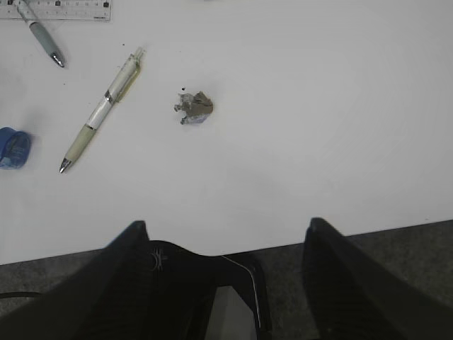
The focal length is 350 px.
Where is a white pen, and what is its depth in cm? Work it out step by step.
Pixel: (129, 71)
Endpoints: (62, 172), (143, 50)
Span in pixels = sqrt((143 - 62)^2 + (172 - 50)^2) = 146 px
Actual span ≈ 15.1 cm
Distance from the camera = focal length * actual span / span in pixels = 350 * 15.1 / 146 = 36.2 cm
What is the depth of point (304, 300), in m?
1.109
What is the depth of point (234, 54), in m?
0.358
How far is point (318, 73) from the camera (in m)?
0.349
